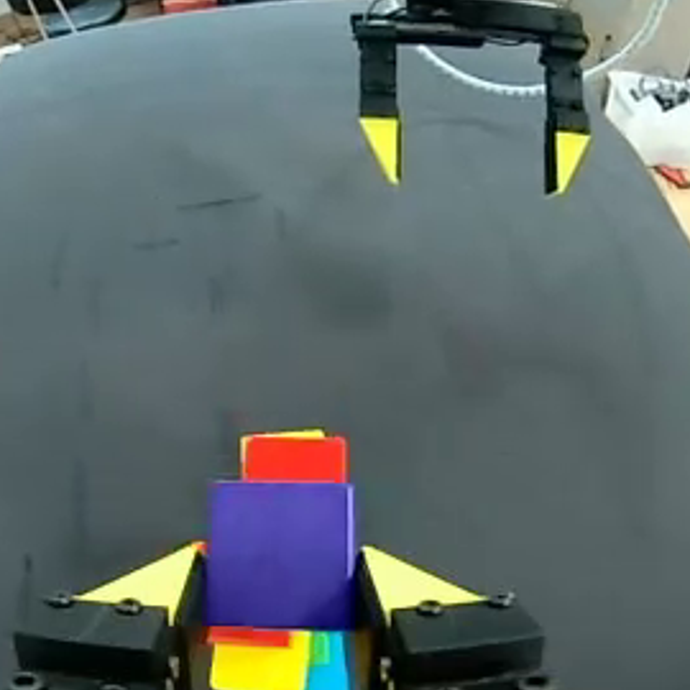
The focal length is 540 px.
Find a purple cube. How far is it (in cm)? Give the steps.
Location: (279, 537)
Edges: (208, 553), (354, 557)
Span in the image = √((354 - 208)² + (557 - 553)²) = 146 px
True span ≈ 3.0 cm
Distance = focal length · true span / span in the image = 540 · 3.0 / 146 = 11.1 cm
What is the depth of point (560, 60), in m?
0.240
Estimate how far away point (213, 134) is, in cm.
42.7
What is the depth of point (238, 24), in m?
0.538
